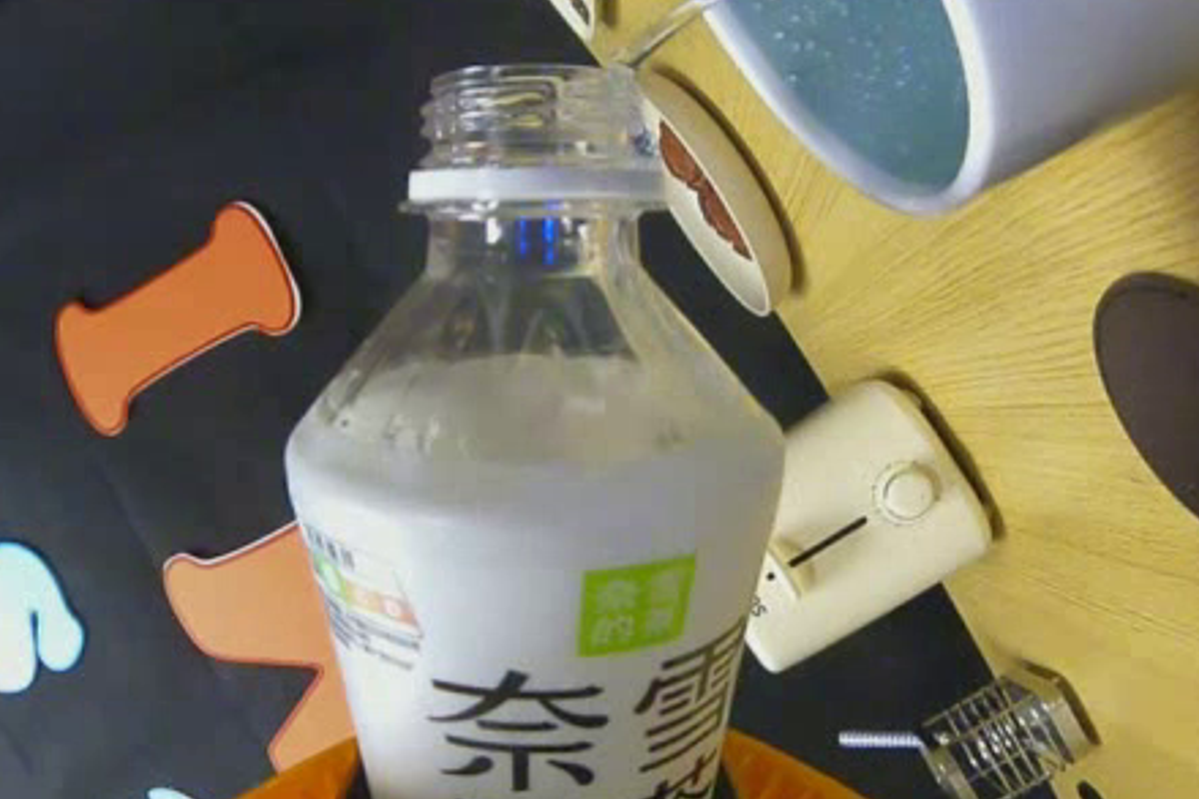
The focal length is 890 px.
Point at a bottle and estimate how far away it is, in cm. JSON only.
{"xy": [538, 456], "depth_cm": 8.4}
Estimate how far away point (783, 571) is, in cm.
44.1
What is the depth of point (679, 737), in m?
0.096
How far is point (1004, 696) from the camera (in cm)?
46.5
